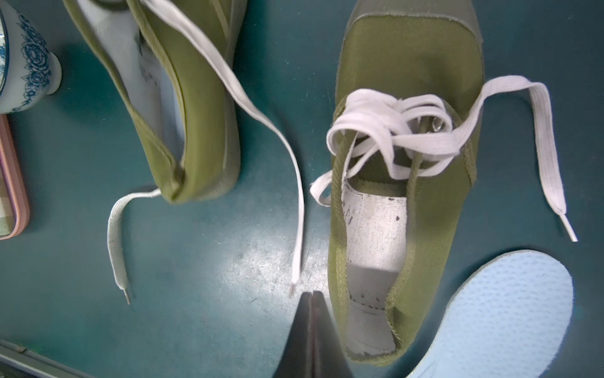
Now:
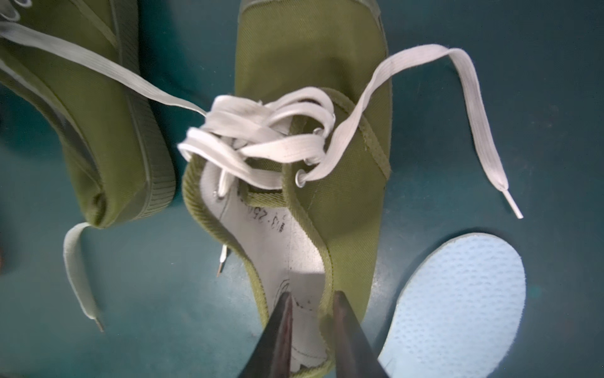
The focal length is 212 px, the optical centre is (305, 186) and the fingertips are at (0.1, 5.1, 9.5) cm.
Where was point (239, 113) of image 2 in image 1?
[387, 106]
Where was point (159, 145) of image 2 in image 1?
[233, 136]
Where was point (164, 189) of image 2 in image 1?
[229, 178]
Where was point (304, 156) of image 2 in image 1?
[449, 151]
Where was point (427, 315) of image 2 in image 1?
[474, 323]
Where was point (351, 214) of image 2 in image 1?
[437, 214]
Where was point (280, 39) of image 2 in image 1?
[391, 47]
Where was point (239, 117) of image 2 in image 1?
[390, 109]
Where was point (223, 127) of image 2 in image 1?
[377, 115]
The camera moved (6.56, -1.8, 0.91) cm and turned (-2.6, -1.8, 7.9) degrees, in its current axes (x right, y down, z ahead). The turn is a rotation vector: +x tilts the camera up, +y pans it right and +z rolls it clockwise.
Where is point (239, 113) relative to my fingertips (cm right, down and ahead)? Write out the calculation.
Match in image 1: (387, 106)
Lens distortion: small
With the camera's turn undone = (387, 106) rotated by (2.6, 1.8, -7.9) degrees = (384, 82)
Shift in x = 384 - 239 = 145 px
Pixels from centre = 384 - 305 = 79 px
Depth = (focal length * move right - pixels from centre * move ahead) / shift = (212 * 6.56 - 79 * 0.91) / 145 = (1390.72 - 71.89) / 145 = 1318.83 / 145 = 9.1 cm
Right of the camera: about -2.8 cm
Down from the camera: about -2.9 cm
From the fingertips = (right, down, depth) - fingertips = (-2.8, -2.9, 9.1) - (0.1, 5.1, 9.5) = (-2.9, -8.0, -0.4) cm
If I closed now, would that point be between the fingertips? no
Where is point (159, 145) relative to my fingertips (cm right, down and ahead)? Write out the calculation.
Match in image 1: (233, 136)
Lens distortion: small
With the camera's turn undone = (233, 136) rotated by (2.6, 1.8, -7.9) degrees = (233, 136)
Shift in x = 233 - 159 = 74 px
Pixels from centre = 233 - 305 = -72 px
Depth = (focal length * move right - pixels from centre * move ahead) / shift = (212 * 6.56 - (-72) * 0.91) / 74 = (1390.72 - (-65.52)) / 74 = 1456.24 / 74 = 19.7 cm
Right of the camera: about -13.6 cm
Down from the camera: about -3.6 cm
From the fingertips = (right, down, depth) - fingertips = (-13.6, -3.6, 19.7) - (0.1, 5.1, 9.5) = (-13.7, -8.7, 10.2) cm
If I closed now, would that point be between the fingertips? no
